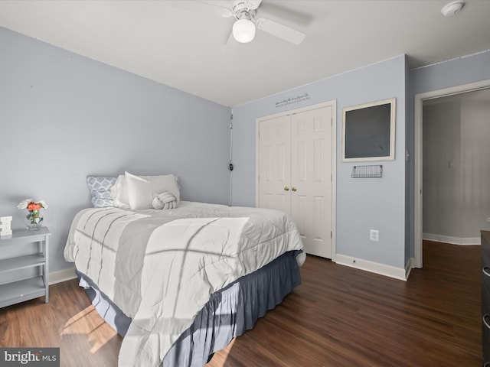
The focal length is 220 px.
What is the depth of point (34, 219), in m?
2.070
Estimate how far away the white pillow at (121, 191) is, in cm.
250.8
